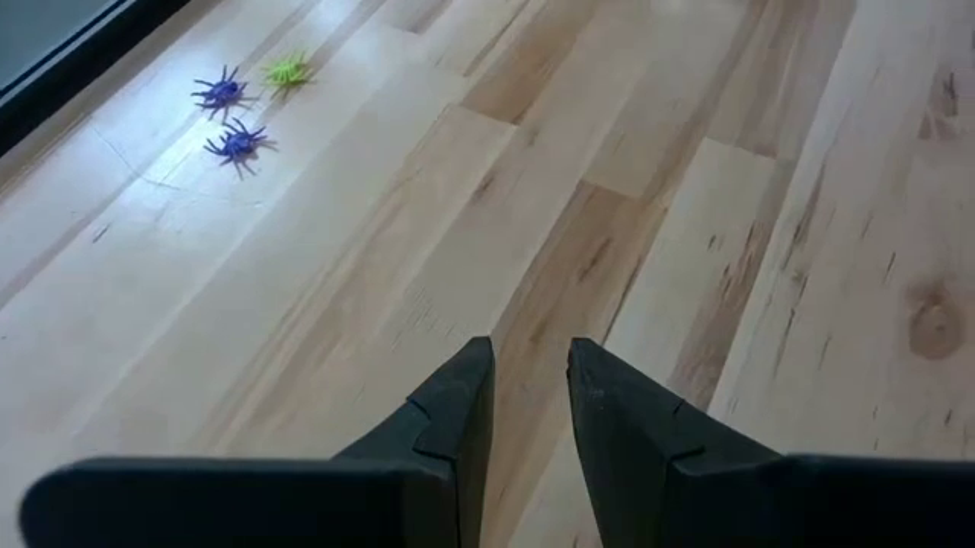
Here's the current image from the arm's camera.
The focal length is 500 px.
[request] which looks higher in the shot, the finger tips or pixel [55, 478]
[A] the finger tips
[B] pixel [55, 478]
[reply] [A]
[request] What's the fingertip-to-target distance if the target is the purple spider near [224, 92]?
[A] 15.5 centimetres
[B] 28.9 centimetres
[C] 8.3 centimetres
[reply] [B]
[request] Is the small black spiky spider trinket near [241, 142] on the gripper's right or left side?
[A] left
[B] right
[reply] [A]
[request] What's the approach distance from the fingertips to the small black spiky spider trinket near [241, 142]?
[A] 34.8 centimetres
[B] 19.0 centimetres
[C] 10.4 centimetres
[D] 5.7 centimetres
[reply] [B]
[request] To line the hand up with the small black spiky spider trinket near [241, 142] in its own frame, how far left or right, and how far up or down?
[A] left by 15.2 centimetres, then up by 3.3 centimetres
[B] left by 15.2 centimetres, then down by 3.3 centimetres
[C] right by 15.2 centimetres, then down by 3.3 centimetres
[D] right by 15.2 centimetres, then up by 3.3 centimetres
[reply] [A]
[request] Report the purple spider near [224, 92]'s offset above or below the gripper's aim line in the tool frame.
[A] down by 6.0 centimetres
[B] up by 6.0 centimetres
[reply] [B]
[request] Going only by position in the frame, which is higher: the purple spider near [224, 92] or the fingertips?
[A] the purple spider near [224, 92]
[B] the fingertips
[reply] [A]
